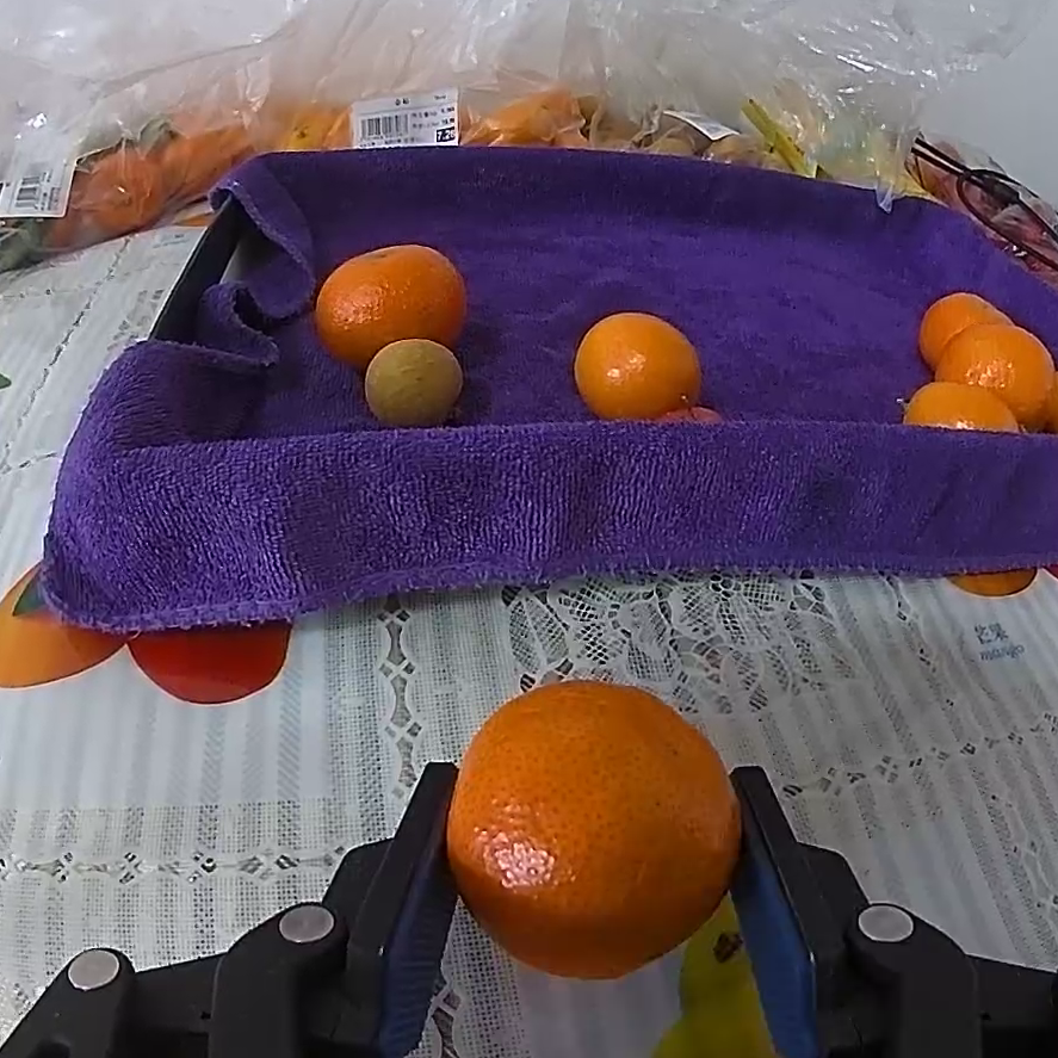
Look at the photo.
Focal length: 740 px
<question>Is it false that the mandarin located at (1000, 359) sits left of the photo's centre?</question>
<answer>yes</answer>
<question>A tool is carried from the large round orange located at (595, 811) straight over to the small yellow fruit located at (410, 375). Does it head right or left in the picture?</question>
<answer>left</answer>
<question>If an ultrasonic sensor beside the lens pinged both, which echo would return last: the small yellow fruit located at (410, 375) or the large round orange located at (595, 811)?</question>
<answer>the small yellow fruit</answer>
<question>Would the claim 'the large round orange located at (595, 811) sits to the left of the small yellow fruit located at (410, 375) from the camera's view' be accurate?</question>
<answer>no</answer>
<question>If a background remover erased everything farther away than the nearer of the large round orange located at (595, 811) and the small yellow fruit located at (410, 375), would the large round orange located at (595, 811) survive?</question>
<answer>yes</answer>
